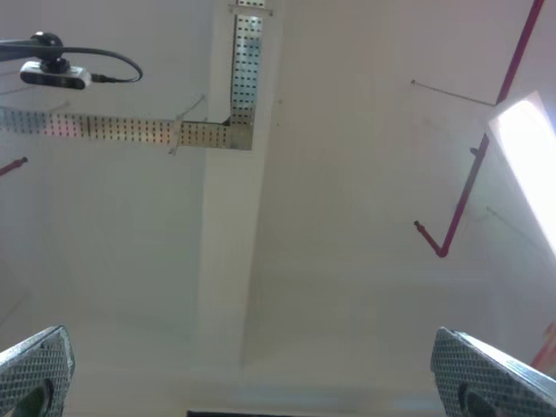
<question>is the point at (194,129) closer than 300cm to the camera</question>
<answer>yes</answer>
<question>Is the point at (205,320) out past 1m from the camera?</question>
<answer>yes</answer>
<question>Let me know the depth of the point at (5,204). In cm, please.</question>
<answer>It's about 194.1cm away.</answer>
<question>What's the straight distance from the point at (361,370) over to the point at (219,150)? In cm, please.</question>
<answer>That's roughly 178.2cm.</answer>
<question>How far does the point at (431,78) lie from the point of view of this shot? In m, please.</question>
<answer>Looks like 1.740m.</answer>
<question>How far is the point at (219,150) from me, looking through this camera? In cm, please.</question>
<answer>The point at (219,150) sits about 169.9cm away.</answer>
